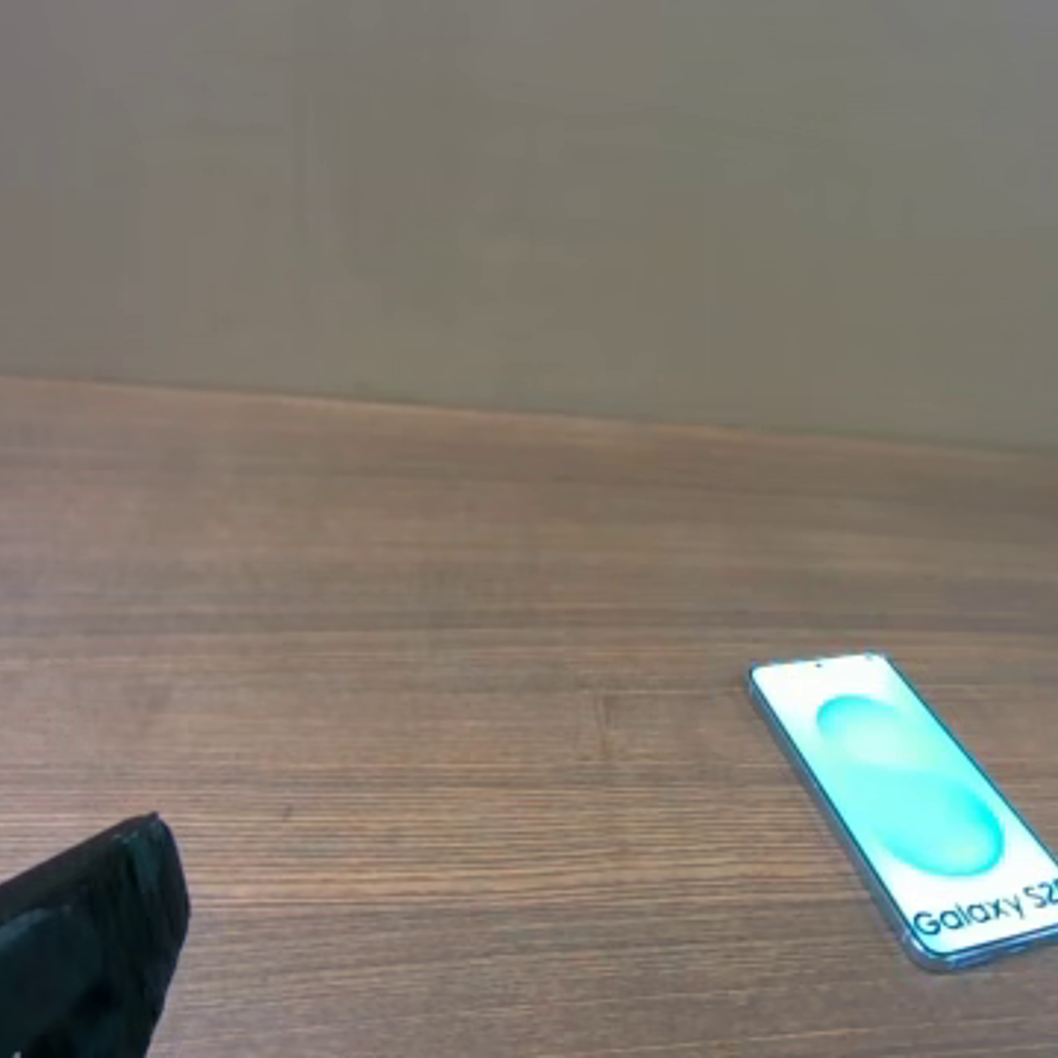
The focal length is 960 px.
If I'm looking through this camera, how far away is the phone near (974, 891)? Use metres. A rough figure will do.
0.32 metres
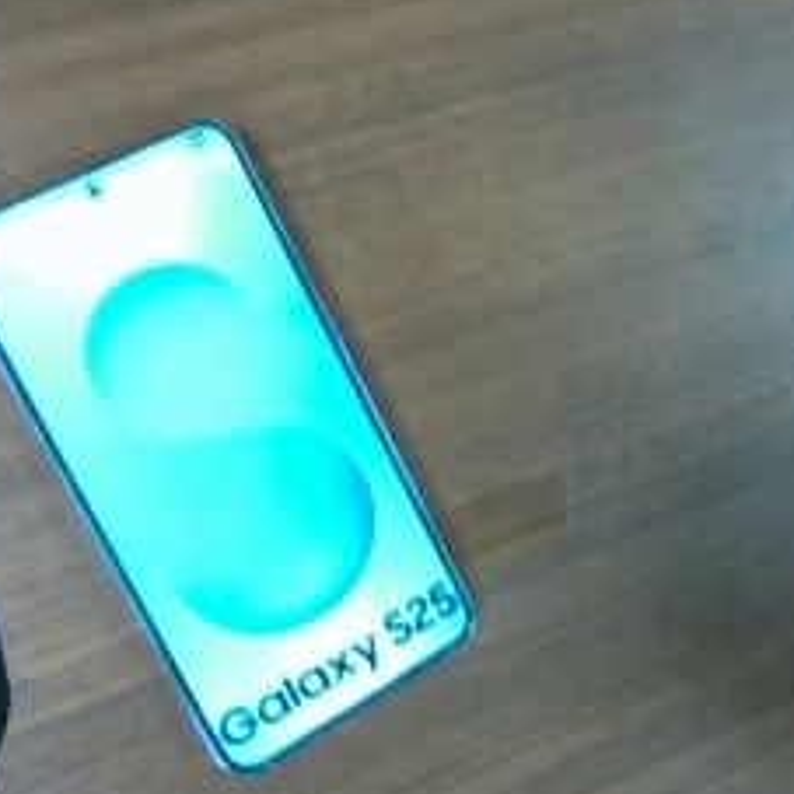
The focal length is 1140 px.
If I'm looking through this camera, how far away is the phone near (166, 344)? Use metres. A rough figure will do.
0.26 metres
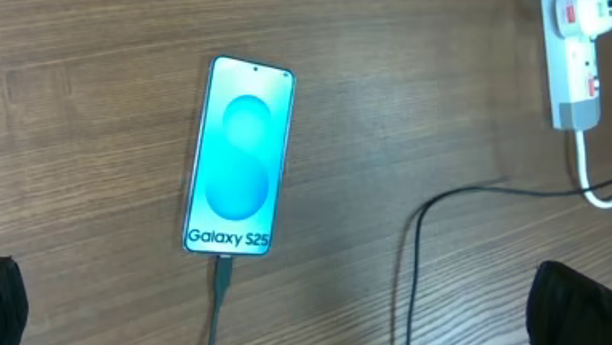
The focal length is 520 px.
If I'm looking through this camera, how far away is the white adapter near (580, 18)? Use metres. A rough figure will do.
0.52 metres
